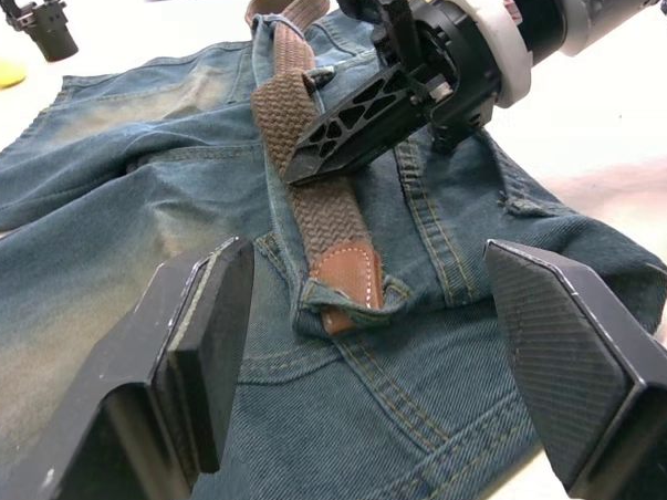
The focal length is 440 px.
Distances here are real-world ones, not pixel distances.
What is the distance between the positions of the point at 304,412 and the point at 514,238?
11.8 cm

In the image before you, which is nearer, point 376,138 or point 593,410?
point 593,410

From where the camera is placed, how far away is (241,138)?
0.335 metres

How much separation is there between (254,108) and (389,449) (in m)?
0.202

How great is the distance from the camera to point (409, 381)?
0.168m

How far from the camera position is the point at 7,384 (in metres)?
0.207

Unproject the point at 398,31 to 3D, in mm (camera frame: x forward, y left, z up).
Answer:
(183, -28, 92)

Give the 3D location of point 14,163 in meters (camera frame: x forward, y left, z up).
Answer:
(0.379, 0.280, 0.076)

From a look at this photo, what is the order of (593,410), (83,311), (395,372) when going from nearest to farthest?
(593,410), (395,372), (83,311)

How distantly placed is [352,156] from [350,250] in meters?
0.051

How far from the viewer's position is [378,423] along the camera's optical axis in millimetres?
160

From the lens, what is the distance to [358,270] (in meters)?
0.197

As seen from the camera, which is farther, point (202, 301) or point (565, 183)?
point (565, 183)

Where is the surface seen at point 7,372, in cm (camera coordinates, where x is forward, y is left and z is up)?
(21.2, 16.0, -6.0)

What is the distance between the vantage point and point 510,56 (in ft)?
0.594

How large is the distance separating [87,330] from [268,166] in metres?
0.132

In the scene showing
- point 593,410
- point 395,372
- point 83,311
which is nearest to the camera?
point 593,410

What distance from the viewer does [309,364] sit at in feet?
0.598

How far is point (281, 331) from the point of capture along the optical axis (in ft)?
0.646

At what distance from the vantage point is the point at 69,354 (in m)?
0.213

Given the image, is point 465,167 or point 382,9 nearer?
point 382,9

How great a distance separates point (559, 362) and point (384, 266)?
0.135m
